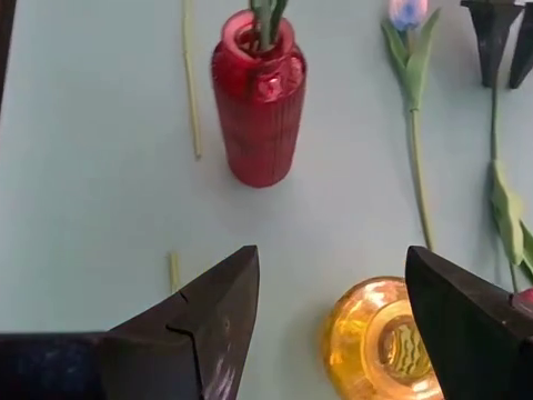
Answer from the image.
**Question:** Sweeping your eyes left to right across the picture, which one do you see second, the broad leaf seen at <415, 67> or the red vase seen at <258, 78>?
**Answer:** The broad leaf

**Question:** Is the broad leaf's pixel x-coordinate less than half the image width?
**Answer:** No

**Question:** Switching this landscape shot to portrait by rotating it 90 degrees to the right, is the yellow vase seen at <376, 359> below or above the red vase seen at <258, 78>?
**Answer:** Below

**Question:** Switching sharp focus from the broad leaf to the red vase seen at <258, 78>, should the focus distance move farther or nearer?
**Answer:** Nearer

**Question:** Adding atmospheric haze in post, where far objects fade toward gray, which of the broad leaf or the yellow vase seen at <376, 359> would fade more toward gray?
**Answer:** The broad leaf

